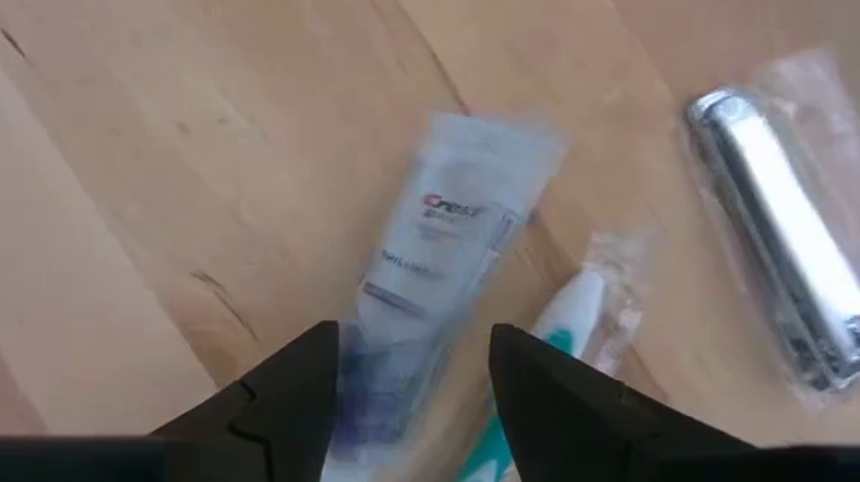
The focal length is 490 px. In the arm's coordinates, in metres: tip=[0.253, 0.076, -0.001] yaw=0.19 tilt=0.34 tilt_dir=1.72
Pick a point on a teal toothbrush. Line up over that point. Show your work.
Teal toothbrush: at (576, 310)
Spot straight below the gripper: (424, 341)
Offset right in the image ≈ 0.038 m
Offset up in the image ≈ 0.005 m
Image right, in the arm's axes = (cos(yaw), sin(yaw)) = (cos(0.19), sin(0.19)) = (0.982, 0.189)
Image up, in the arm's axes = (-sin(yaw), cos(yaw)) = (-0.189, 0.982)
Move = offset right · image right + offset up · image up = 0.038 · (0.982, 0.189) + 0.005 · (-0.189, 0.982) = (0.036, 0.012) m
Target = tip + move = (0.253, 0.076) + (0.036, 0.012) = (0.289, 0.088) m
Length of the move = √(0.036² + 0.012²) = 0.038 m
Lined up before moving (within 0.02 m)? 0.038 ≥ 0.02, so no
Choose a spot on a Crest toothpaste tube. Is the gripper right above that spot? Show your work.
Crest toothpaste tube: at (435, 271)
Spot straight below the gripper: (424, 341)
Offset right in the image ≈ 0.002 m
Offset up in the image ≈ 0.015 m
Image right, in the arm's axes = (cos(yaw), sin(yaw)) = (cos(0.19), sin(0.19)) = (0.982, 0.189)
Image up, in the arm's axes = (-sin(yaw), cos(yaw)) = (-0.189, 0.982)
Move = offset right · image right + offset up · image up = 0.002 · (0.982, 0.189) + 0.015 · (-0.189, 0.982) = (-0.001, 0.015) m
Target = tip + move = (0.253, 0.076) + (-0.001, 0.015) = (0.252, 0.091) m
Length of the move = √((-0.001)² + 0.015²) = 0.015 m
Lined up (within 0.02 m)? 0.015 < 0.02, so yes
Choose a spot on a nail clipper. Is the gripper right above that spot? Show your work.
Nail clipper: at (778, 240)
Spot straight below the gripper: (424, 341)
Offset right in the image ≈ 0.087 m
Offset up in the image ≈ 0.023 m
Image right, in the arm's axes = (cos(yaw), sin(yaw)) = (cos(0.19), sin(0.19)) = (0.982, 0.189)
Image up, in the arm's axes = (-sin(yaw), cos(yaw)) = (-0.189, 0.982)
Move = offset right · image right + offset up · image up = 0.087 · (0.982, 0.189) + 0.023 · (-0.189, 0.982) = (0.081, 0.039) m
Target = tip + move = (0.253, 0.076) + (0.081, 0.039) = (0.334, 0.115) m
Length of the move = √(0.081² + 0.039²) = 0.090 m
Lined up (within 0.02 m)? 0.090 ≥ 0.02, so no
